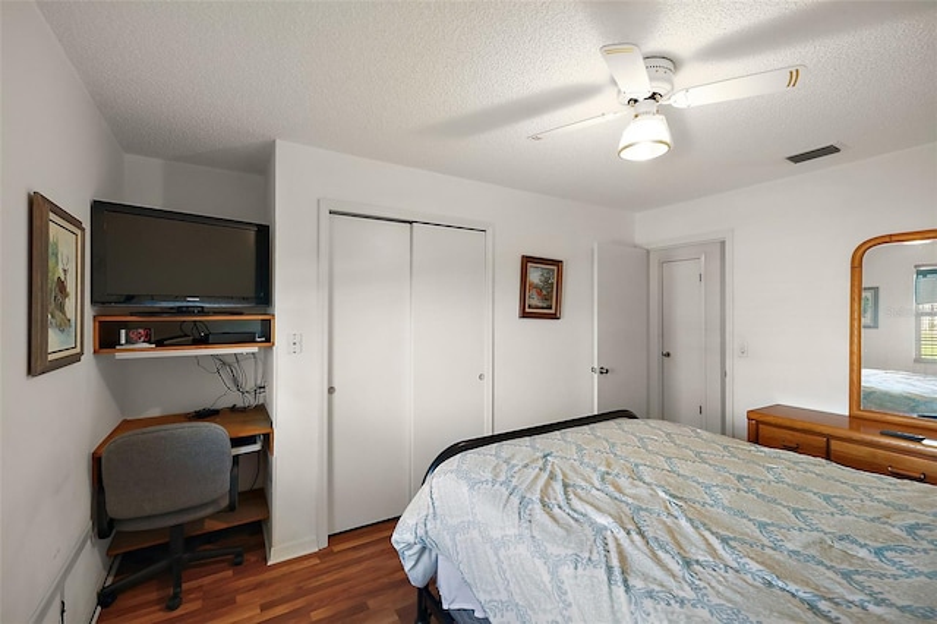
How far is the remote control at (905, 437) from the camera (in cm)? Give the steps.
Edges: (879, 431), (924, 440)
True size parallel to the image plane ~ 25.0 cm
Size in pixels = sqrt((924 - 879)**2 + (440 - 431)**2) = 46 px
Focal length ~ 410 px
Distance = focal length * true size / size in pixels = 410 * 25.0 / 46 = 222.8 cm
